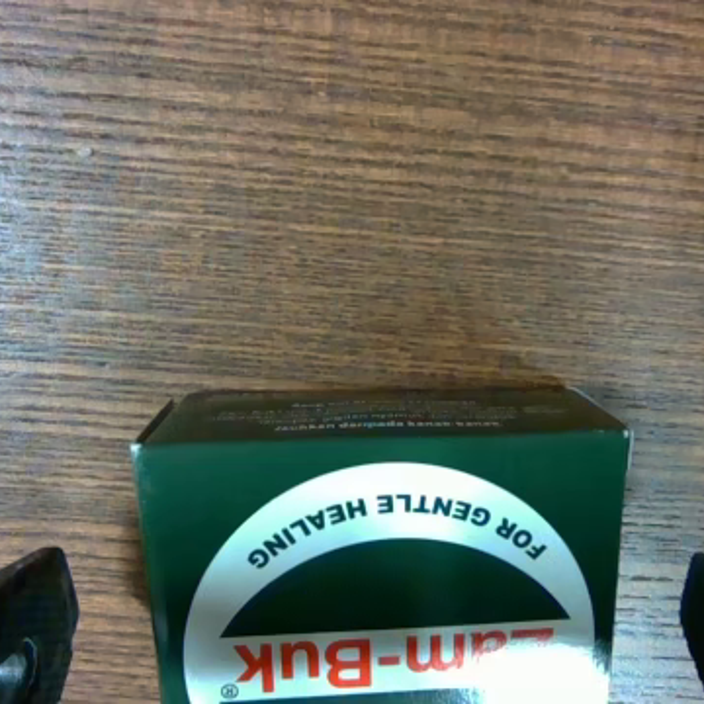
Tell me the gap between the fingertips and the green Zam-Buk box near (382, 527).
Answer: 0.7 inches
